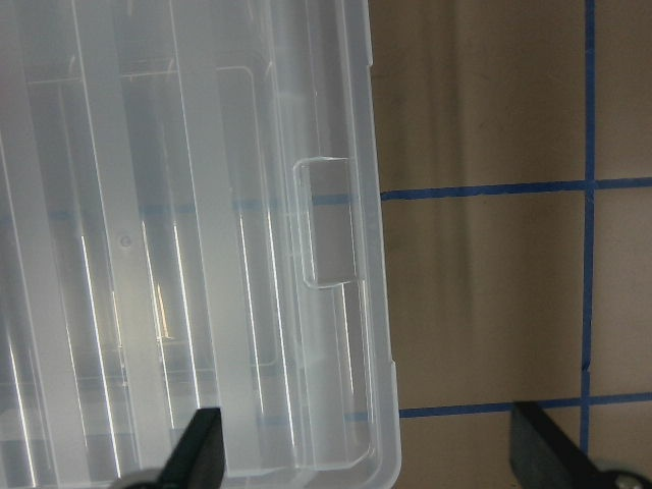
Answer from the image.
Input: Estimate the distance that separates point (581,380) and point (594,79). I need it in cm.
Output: Looks like 32.1 cm.
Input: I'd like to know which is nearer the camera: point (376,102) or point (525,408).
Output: That would be point (525,408).
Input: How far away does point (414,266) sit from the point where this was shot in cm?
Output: I'd say 50.2 cm.
